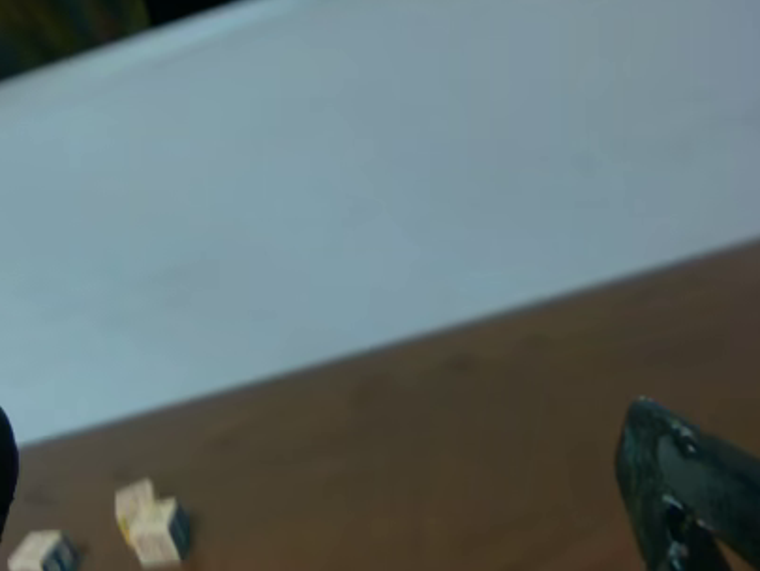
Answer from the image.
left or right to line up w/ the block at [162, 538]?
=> left
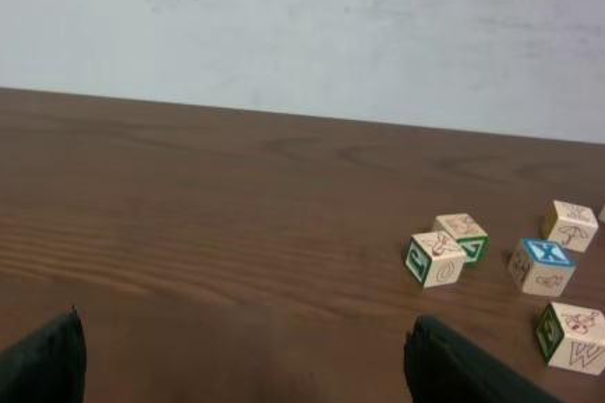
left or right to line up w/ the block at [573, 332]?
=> right
